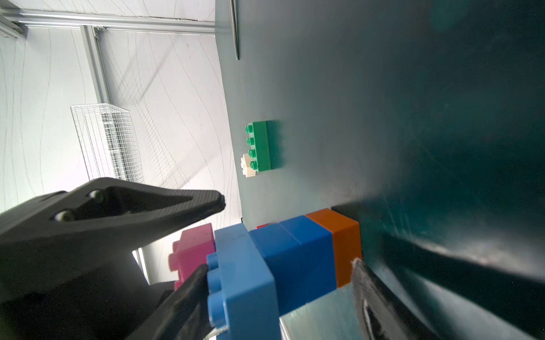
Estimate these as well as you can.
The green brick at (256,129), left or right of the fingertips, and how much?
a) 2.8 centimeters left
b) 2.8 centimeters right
a

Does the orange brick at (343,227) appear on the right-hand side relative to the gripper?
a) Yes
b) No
a

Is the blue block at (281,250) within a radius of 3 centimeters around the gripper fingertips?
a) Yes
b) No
a

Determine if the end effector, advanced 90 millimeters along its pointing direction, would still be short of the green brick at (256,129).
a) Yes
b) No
a

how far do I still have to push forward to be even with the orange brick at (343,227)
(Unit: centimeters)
1.8 centimeters

